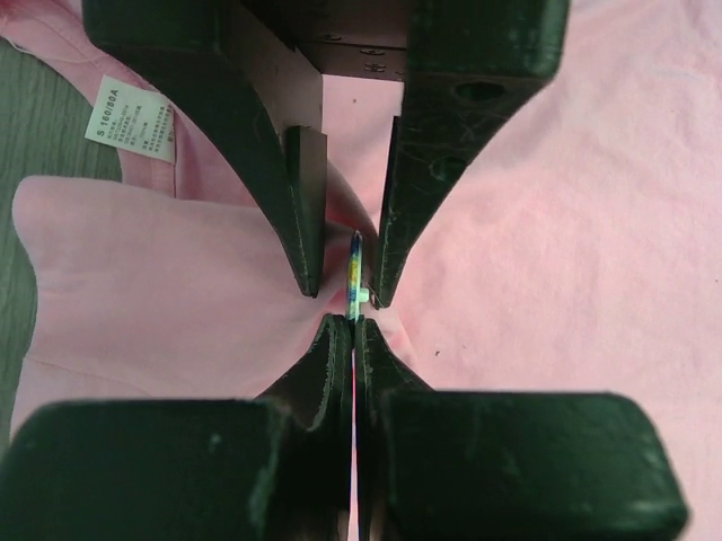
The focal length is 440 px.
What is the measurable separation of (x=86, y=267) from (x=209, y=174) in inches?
2.73

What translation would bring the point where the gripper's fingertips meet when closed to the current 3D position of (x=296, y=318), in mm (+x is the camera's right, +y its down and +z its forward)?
(-28, 3, 62)

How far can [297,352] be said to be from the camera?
21.2 centimetres

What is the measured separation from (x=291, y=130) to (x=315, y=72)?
0.139 ft

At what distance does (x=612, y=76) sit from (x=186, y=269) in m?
0.285

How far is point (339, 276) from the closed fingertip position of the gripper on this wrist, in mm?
46

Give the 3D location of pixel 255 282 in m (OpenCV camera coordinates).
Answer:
(-0.051, 0.004, 0.210)

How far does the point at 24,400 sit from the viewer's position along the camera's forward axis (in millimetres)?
185

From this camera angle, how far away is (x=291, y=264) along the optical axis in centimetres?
15.2

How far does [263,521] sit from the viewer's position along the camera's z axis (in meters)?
0.031

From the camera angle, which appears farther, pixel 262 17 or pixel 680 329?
pixel 680 329

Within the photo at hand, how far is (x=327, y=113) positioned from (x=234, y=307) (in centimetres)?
11.2

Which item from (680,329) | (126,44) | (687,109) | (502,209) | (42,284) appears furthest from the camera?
(687,109)

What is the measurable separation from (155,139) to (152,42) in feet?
0.532

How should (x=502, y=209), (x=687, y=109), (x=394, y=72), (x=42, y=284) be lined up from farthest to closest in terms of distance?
(x=687, y=109) → (x=502, y=209) → (x=42, y=284) → (x=394, y=72)

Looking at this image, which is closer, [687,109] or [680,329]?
[680,329]

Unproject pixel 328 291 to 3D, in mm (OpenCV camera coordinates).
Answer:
(-15, 8, 196)

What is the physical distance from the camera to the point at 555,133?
0.268m

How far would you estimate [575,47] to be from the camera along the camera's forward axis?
10.98 inches

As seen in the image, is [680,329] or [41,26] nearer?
[41,26]

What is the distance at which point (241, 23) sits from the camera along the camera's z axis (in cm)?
7.5

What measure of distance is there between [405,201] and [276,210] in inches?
1.48

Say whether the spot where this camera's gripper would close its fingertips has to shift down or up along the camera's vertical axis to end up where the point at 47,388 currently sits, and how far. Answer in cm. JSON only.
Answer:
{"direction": "down", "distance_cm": 3.1}

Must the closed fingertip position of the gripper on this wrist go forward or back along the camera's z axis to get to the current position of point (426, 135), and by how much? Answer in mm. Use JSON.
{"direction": "back", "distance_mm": 59}

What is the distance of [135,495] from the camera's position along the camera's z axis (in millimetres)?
30

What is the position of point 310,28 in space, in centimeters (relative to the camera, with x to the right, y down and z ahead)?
(-1.1, -5.4, 9.7)

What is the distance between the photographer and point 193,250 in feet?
0.682
